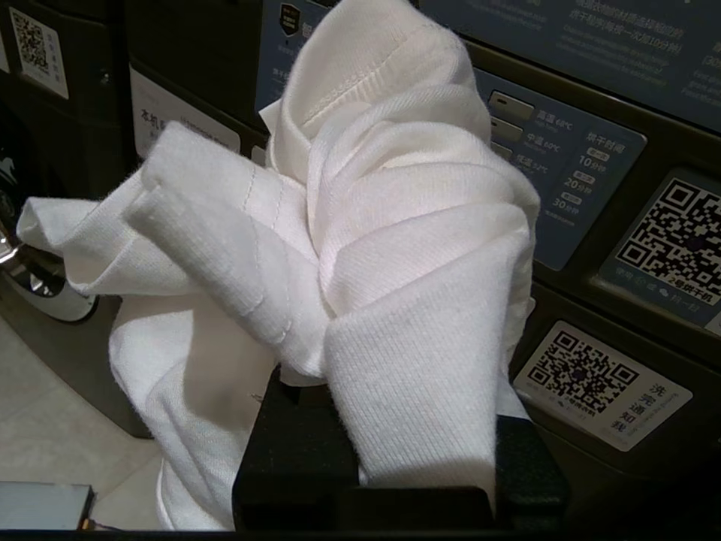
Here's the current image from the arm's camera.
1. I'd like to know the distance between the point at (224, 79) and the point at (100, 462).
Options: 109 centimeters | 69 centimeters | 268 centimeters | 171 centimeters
109 centimeters
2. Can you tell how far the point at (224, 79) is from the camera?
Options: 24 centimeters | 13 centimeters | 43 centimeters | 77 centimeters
43 centimeters
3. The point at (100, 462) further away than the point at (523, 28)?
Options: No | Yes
Yes
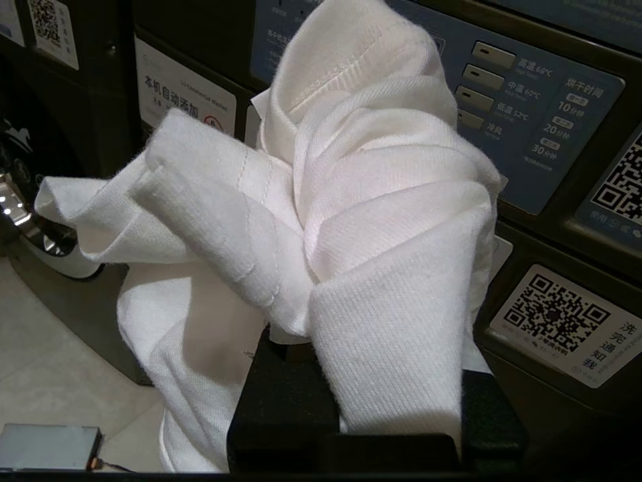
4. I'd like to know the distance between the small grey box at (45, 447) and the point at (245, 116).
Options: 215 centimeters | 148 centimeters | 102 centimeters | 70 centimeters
102 centimeters
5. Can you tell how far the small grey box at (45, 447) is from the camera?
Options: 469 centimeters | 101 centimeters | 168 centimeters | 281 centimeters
101 centimeters
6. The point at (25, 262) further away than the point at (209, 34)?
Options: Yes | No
Yes
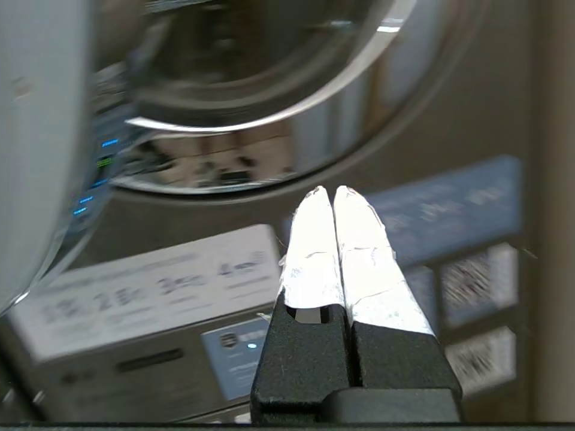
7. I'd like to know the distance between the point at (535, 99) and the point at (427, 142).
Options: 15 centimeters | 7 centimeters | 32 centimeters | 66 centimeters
15 centimeters
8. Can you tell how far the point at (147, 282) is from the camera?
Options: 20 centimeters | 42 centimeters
42 centimeters
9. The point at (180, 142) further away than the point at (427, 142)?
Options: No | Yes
No
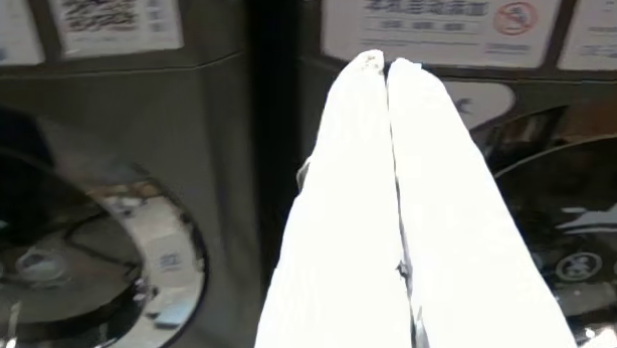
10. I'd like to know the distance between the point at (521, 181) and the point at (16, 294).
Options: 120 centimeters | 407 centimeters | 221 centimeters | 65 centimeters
65 centimeters
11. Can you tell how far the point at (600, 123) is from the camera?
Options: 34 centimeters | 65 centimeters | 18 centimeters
65 centimeters
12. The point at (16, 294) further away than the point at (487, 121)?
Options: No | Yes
Yes
